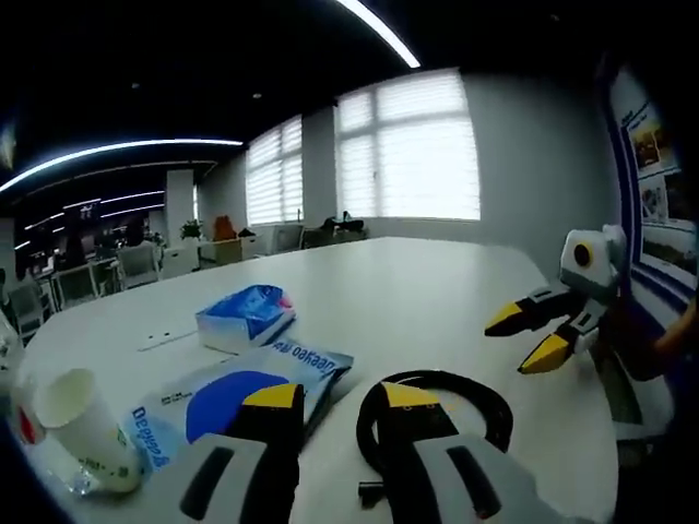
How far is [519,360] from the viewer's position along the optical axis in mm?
218

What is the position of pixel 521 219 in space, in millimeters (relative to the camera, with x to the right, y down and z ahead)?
(1594, -504, 1605)

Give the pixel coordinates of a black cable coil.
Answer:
[485,395]

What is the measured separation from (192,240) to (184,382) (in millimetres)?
3845

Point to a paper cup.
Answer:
(82, 429)

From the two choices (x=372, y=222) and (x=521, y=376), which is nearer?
(x=521, y=376)

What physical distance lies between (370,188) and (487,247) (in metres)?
1.81

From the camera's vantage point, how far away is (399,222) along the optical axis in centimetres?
253.1

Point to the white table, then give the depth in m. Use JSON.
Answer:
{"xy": [416, 285], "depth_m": 0.560}

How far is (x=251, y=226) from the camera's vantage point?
4687 mm

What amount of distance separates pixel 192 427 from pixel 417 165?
2660 millimetres

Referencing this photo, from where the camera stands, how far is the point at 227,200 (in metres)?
5.06

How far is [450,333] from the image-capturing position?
0.31 metres

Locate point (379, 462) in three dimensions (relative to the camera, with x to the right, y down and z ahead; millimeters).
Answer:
(23, 128, 118)

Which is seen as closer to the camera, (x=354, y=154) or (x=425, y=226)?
(x=425, y=226)

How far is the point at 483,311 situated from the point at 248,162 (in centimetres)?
557.6

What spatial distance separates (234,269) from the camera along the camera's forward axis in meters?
0.84

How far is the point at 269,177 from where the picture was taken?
4.08 m

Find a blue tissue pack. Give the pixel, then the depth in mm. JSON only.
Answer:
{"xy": [247, 314], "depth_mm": 277}

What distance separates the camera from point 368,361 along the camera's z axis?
0.866ft

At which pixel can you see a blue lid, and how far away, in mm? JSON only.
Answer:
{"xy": [217, 400], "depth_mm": 164}

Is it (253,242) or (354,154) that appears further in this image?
(253,242)
